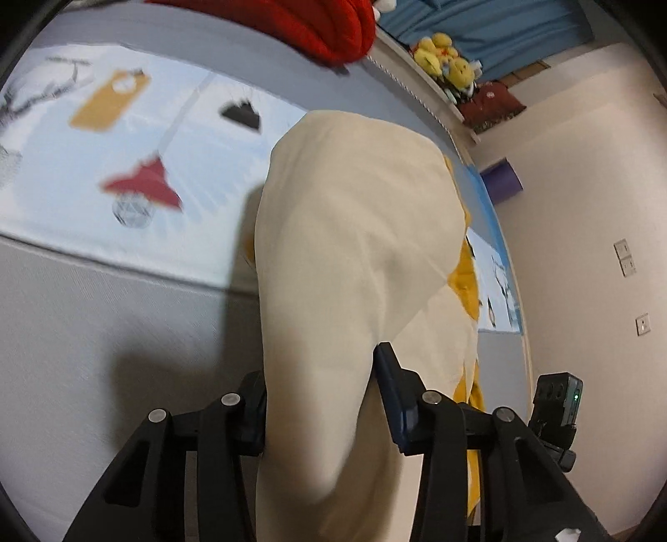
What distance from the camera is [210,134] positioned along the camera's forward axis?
0.209 m

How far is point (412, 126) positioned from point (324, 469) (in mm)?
879

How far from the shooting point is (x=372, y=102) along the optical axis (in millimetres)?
534

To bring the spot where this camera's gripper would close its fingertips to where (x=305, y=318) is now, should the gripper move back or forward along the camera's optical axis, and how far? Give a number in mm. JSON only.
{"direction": "back", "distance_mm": 40}

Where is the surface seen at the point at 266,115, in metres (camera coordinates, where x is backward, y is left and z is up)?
(-0.269, 0.084, 0.213)

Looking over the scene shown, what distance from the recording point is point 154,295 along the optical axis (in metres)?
0.138

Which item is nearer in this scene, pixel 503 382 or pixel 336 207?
pixel 336 207

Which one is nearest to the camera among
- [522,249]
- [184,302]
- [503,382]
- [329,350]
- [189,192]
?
[329,350]

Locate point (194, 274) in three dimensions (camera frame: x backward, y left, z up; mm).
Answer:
(-163, 97, 6)

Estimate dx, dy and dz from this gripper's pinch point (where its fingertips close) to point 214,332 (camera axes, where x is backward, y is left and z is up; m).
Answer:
(-0.028, 0.079, 0.002)

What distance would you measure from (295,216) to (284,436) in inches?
3.30

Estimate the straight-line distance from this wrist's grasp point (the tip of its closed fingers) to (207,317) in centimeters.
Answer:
9.0

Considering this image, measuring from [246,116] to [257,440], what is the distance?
0.318 meters

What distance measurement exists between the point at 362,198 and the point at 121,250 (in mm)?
157

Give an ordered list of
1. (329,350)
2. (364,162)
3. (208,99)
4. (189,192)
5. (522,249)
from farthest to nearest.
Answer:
(522,249), (208,99), (189,192), (364,162), (329,350)

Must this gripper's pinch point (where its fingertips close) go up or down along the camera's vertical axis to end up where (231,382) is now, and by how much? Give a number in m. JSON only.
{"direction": "down", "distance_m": 0.032}

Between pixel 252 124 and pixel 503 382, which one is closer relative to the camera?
pixel 252 124

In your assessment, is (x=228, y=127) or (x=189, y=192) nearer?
(x=189, y=192)

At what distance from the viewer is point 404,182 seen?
5.28 inches

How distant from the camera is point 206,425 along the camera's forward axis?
6.1 cm

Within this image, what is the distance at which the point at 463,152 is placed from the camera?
102.5 centimetres

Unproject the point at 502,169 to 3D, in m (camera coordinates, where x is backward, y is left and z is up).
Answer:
(-1.022, -0.887, 0.593)

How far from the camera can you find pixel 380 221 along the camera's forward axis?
4.61 inches

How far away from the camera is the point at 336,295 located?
0.095 meters

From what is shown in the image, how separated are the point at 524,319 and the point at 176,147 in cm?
109.5

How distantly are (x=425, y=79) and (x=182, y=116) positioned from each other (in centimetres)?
113.7

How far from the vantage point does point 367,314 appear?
3.96 inches
